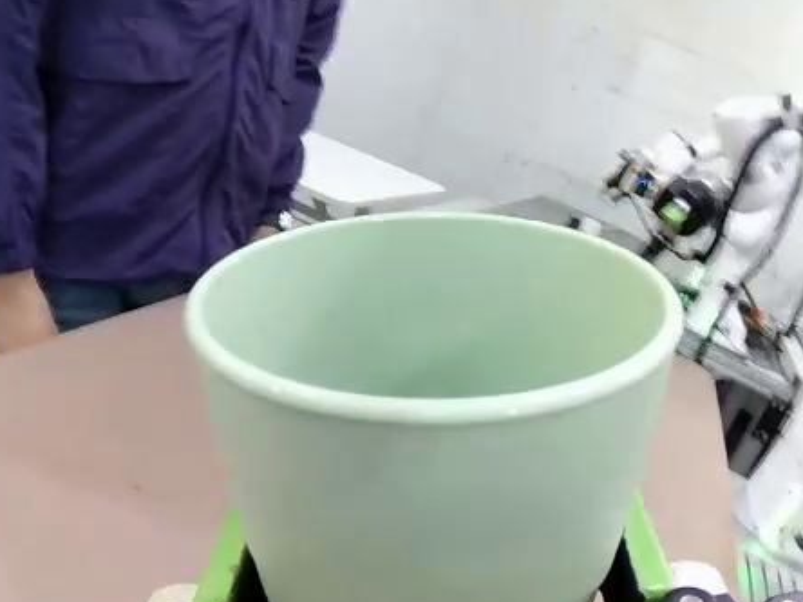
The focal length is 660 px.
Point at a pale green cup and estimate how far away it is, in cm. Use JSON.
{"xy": [478, 543], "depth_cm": 8.4}
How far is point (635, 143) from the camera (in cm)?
303.6
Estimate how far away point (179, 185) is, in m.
0.646
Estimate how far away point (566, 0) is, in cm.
301.1
